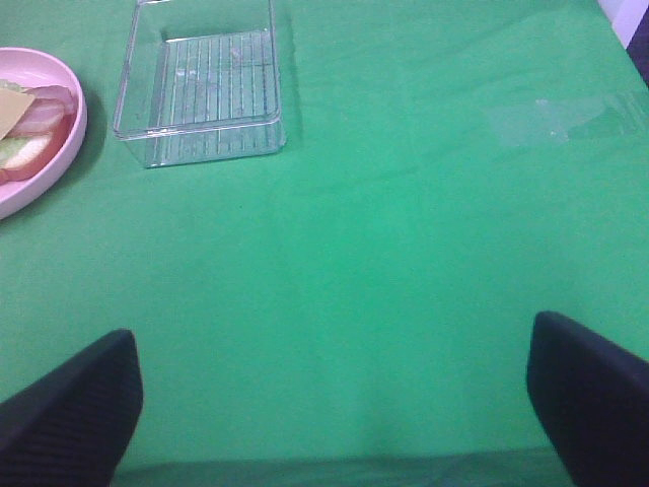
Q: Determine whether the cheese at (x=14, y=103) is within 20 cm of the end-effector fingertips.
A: no
